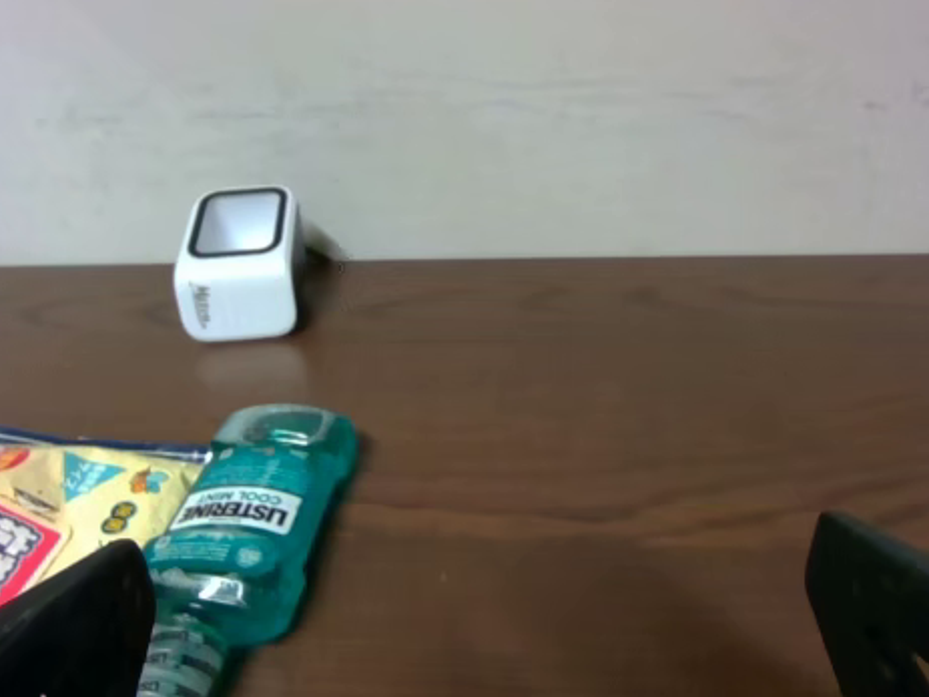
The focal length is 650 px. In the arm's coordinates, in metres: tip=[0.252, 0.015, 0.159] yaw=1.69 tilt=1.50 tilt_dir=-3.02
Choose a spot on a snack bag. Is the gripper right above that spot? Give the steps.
Snack bag: at (47, 499)
Going straight down, the gripper lands: below the image
Offset right in the image ≈ -0.203 m
Offset up in the image ≈ 0.166 m
Image right, in the arm's axes = (cos(yaw), sin(yaw)) = (cos(1.69), sin(1.69)) = (-0.119, 0.993)
Image up, in the arm's axes = (-sin(yaw), cos(yaw)) = (-0.993, -0.119)
Move = offset right × image right + offset up × image up = -0.203 × (-0.119, 0.993) + 0.166 × (-0.993, -0.119) = (-0.141, -0.221) m
New position = tip + move = (0.252, 0.015) + (-0.141, -0.221) = (0.111, -0.206) m
Length of the move = √((-0.141)² + (-0.221)²) = 0.262 m
Lined up (within 0.02 m)? 0.262 ≥ 0.02, so no
